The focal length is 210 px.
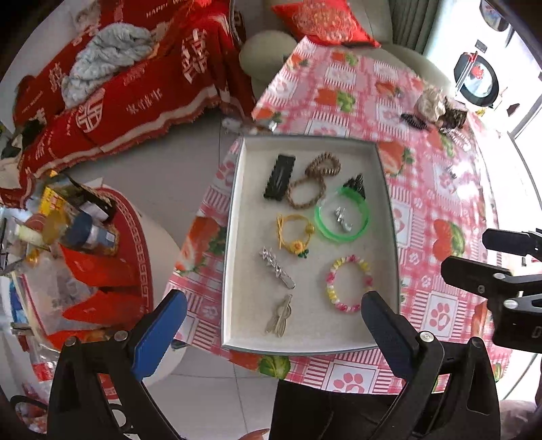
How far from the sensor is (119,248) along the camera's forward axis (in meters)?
0.491

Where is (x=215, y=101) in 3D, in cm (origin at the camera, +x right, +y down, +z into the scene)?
(-27.8, -62.9, 84.0)

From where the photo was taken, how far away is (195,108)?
2.797 feet

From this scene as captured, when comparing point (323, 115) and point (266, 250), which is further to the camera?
point (323, 115)

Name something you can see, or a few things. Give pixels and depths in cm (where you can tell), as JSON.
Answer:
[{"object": "flat hair clip", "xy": [279, 178], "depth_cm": 29.0}, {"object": "tray", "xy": [234, 210], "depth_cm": 26.4}, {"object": "braided bracelet", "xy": [313, 179]}, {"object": "small charm", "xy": [341, 220], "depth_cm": 27.0}, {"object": "beaded bracelet", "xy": [349, 283]}, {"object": "table", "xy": [440, 190], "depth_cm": 28.4}]

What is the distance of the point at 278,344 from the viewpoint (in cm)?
22.8

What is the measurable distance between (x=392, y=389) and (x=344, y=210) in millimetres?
274

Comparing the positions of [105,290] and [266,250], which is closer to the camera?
[266,250]

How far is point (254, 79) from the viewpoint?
61.9 centimetres

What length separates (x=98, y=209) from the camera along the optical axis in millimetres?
456

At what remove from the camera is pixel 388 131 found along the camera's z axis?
0.324 meters

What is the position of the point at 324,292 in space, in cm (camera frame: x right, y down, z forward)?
(6.3, 7.6, 24.5)

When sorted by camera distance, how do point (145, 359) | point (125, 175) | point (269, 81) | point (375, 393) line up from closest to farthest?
point (145, 359)
point (375, 393)
point (269, 81)
point (125, 175)

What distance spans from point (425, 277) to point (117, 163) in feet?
4.976

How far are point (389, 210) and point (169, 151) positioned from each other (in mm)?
1108

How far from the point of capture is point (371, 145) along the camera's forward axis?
281 mm

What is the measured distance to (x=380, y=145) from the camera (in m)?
0.314

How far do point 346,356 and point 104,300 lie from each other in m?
0.422
